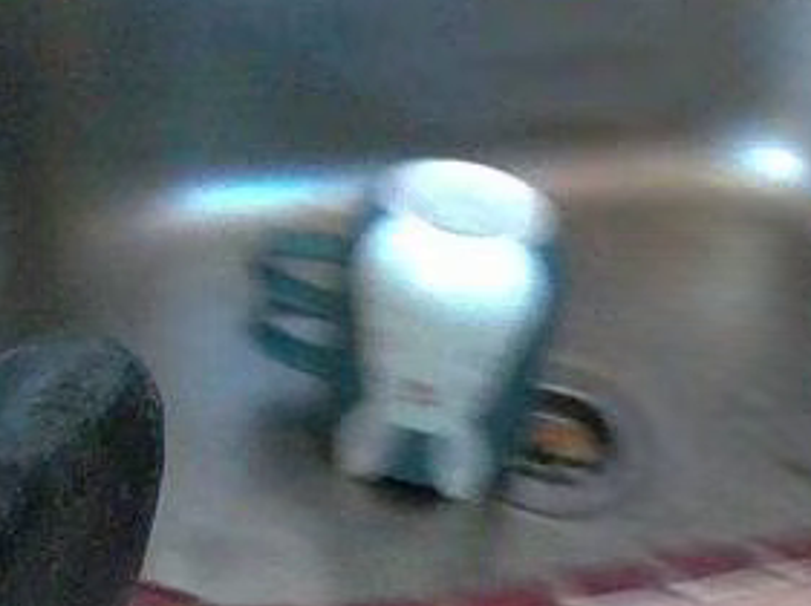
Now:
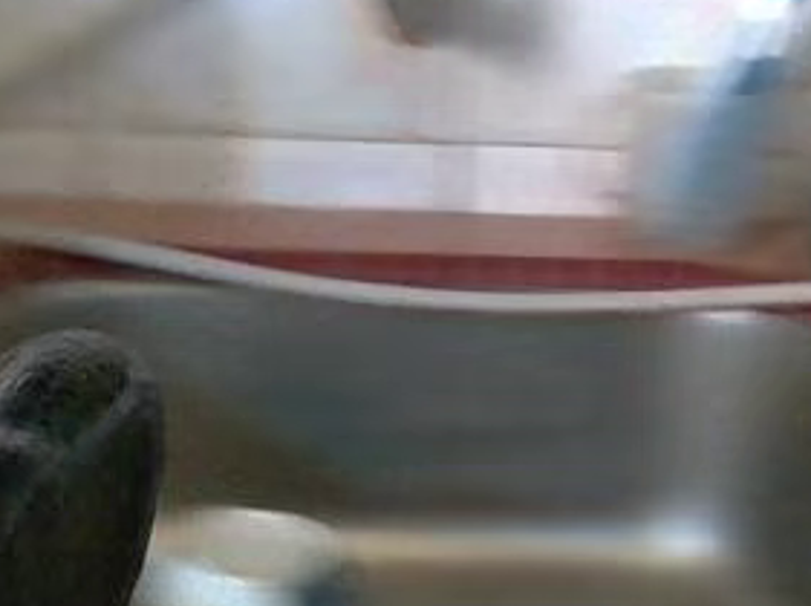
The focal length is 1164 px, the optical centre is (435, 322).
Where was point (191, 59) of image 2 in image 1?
out of view
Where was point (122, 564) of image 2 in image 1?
on the gripper
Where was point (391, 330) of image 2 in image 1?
out of view
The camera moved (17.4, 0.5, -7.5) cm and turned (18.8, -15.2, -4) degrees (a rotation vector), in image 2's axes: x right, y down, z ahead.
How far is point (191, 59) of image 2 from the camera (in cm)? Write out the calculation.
Match in image 1: out of view, so can't triangulate
Depth by eye ~ 57.2 cm
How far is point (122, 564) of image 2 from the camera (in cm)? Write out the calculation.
Match in image 1: it moves with the camera, so can't triangulate
Depth by eye ~ 9.2 cm
